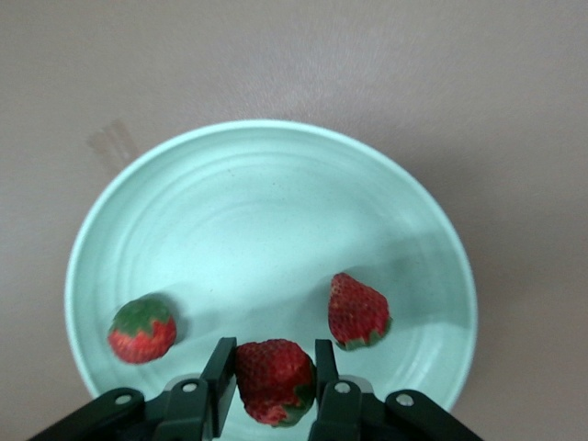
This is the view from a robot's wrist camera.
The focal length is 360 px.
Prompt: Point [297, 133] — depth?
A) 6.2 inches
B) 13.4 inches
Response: A

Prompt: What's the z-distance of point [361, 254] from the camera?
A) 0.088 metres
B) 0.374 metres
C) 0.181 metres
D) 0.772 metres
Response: C

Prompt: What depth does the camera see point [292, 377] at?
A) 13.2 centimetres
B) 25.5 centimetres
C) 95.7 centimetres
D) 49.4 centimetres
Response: A

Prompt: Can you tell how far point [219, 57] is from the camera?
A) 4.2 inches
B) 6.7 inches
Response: B

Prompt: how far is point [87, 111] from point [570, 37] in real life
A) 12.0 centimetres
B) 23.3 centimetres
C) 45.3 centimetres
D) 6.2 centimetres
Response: B

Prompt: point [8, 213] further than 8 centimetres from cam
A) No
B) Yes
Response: B

